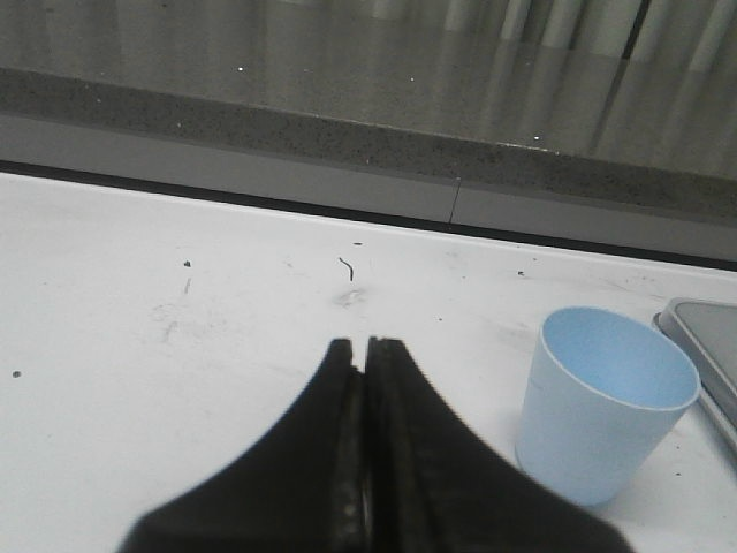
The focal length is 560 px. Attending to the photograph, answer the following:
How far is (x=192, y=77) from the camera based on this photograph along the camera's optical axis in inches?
20.95

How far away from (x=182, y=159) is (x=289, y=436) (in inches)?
18.86

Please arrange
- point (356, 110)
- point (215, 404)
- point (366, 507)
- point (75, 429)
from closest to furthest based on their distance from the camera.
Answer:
point (366, 507) < point (75, 429) < point (215, 404) < point (356, 110)

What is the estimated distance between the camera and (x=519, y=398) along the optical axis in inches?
14.34

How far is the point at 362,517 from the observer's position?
0.070 metres

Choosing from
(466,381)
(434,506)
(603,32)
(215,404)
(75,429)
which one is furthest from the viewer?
(603,32)

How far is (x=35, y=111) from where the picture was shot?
49.4 centimetres

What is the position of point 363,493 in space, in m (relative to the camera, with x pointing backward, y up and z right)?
(-0.082, -0.035, -0.001)

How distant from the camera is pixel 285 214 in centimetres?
53.2

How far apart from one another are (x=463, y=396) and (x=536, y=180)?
24.6 centimetres

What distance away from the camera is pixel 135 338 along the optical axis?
0.359 metres

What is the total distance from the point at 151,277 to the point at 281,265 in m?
0.097

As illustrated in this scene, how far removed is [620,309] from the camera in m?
0.476

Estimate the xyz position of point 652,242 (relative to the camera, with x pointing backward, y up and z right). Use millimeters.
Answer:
(-564, 8, 280)

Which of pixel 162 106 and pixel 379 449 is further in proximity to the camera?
pixel 162 106

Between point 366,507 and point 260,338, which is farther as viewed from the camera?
point 260,338

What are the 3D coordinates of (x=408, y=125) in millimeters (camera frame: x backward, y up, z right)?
(-512, 114, 35)

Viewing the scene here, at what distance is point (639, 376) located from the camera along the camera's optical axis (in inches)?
11.86

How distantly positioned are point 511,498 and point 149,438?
27.5 centimetres

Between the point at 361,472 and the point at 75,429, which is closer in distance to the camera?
the point at 361,472

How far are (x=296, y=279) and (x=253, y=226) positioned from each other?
0.088 metres

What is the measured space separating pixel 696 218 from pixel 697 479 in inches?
11.79

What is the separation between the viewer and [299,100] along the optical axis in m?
0.524
